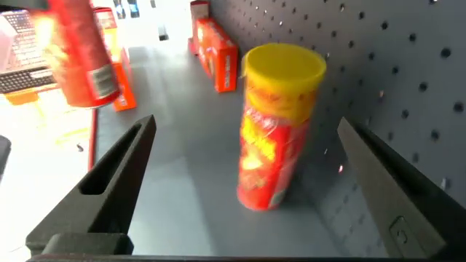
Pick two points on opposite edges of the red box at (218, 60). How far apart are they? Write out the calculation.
Physical span ≈ 15.2 cm
Edges: (216, 23), (220, 92)
Apparent span = sqrt((220 - 216)^2 + (92 - 23)^2) = 69 px
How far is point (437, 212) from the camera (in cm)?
7.0
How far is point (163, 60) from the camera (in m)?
0.645
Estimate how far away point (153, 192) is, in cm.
35.9
